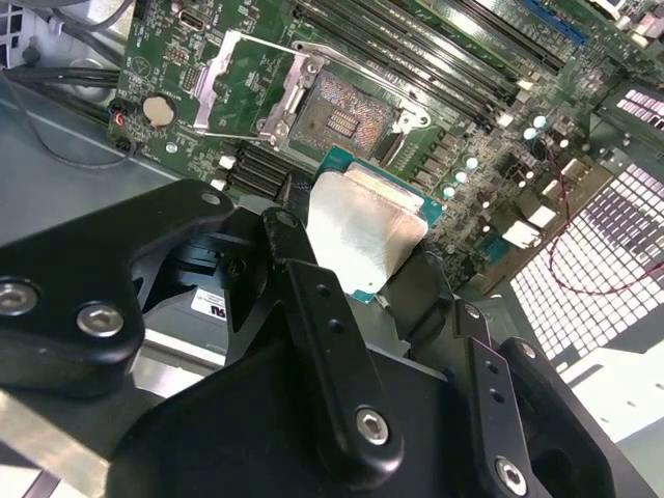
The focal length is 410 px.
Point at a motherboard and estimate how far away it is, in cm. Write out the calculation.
Location: (467, 98)
Opposite edges: (140, 145), (590, 145)
Size in pixels = 590 - 140 = 450 px
Physical size ≈ 31.1 cm
Distance from the camera = focal length · physical size / size in pixels = 410 · 31.1 / 450 = 28.3 cm
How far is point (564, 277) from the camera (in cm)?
26.5
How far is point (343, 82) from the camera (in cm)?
26.2
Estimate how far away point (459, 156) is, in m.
0.292
